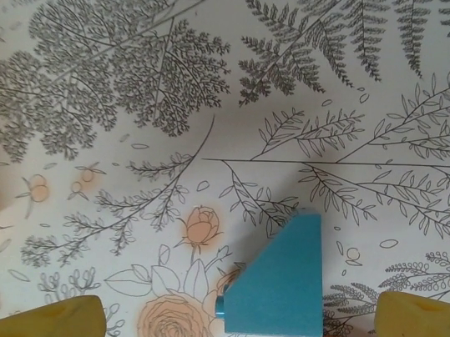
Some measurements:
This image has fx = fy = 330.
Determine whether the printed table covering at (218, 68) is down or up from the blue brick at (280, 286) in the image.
Up.
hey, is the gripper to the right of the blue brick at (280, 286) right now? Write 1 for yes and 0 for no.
0
